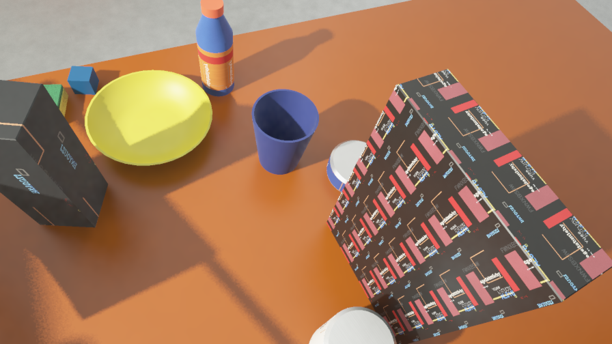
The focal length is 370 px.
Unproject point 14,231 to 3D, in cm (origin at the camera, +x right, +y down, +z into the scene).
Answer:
(-36.7, 7.5, 47.2)

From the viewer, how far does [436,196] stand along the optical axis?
0.978ft

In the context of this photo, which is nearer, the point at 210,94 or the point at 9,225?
the point at 9,225

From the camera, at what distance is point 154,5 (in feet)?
6.02

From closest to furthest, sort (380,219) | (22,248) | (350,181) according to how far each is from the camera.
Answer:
(380,219) → (350,181) → (22,248)

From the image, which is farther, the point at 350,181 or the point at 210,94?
the point at 210,94

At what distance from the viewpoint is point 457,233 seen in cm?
29.0

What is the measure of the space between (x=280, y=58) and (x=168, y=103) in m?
0.22

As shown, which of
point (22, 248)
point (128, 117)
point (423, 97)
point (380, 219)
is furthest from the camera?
point (128, 117)

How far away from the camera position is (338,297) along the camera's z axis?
0.49 m

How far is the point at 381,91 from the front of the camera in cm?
68.9

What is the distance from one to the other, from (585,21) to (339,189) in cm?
81.3

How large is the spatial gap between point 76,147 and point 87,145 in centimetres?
13.8

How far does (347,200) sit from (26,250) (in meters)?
0.40

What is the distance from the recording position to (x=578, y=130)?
713 millimetres

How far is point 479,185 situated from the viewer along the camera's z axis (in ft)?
0.85

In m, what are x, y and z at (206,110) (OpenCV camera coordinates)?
(-0.152, -0.094, 0.574)

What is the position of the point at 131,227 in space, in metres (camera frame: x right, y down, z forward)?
(-0.231, 0.074, 0.497)

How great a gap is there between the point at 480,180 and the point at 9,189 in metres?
0.46

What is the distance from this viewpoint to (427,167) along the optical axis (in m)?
0.30

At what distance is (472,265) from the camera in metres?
0.29

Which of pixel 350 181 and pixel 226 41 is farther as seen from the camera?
pixel 226 41

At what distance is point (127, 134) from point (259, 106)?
0.21m
